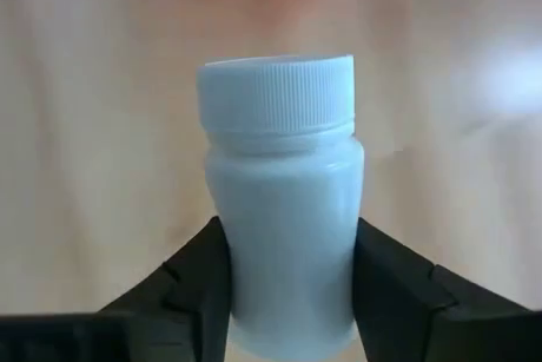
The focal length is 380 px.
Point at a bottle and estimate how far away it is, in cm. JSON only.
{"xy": [283, 163], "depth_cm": 7.3}
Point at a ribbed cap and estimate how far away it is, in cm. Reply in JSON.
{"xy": [270, 96], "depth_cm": 6.8}
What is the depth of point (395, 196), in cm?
16.1
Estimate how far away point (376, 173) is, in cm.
16.0
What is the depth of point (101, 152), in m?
0.18
